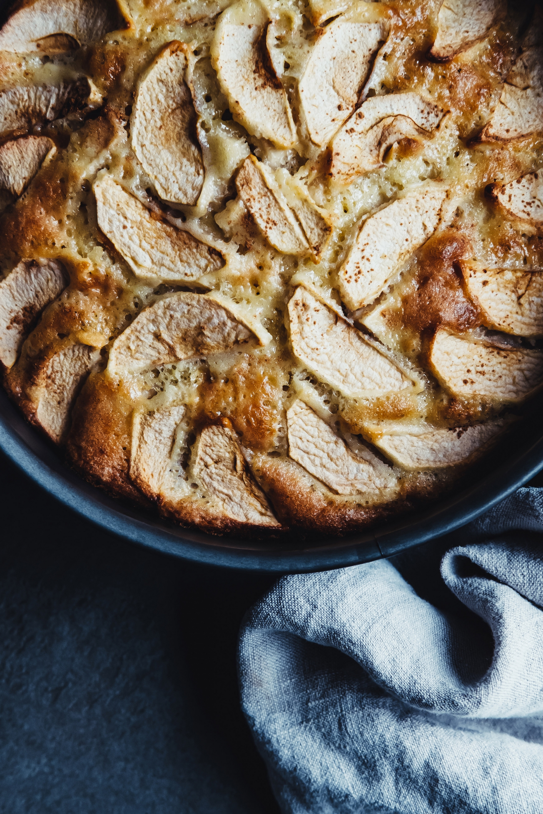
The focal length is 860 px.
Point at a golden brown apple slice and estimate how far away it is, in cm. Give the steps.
Location: (169, 127)
Edges: (162, 49), (175, 202)
Span in pixels = √((175 − 162)² + (202 − 49)²) = 154 px
Actual span ≈ 6.0 cm
Distance from the camera = focal length × actual span ÷ span in pixels = 860 × 6.0 ÷ 154 = 33.5 cm
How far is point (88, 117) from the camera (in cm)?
34.3
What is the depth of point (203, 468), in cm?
35.9
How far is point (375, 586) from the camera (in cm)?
41.4
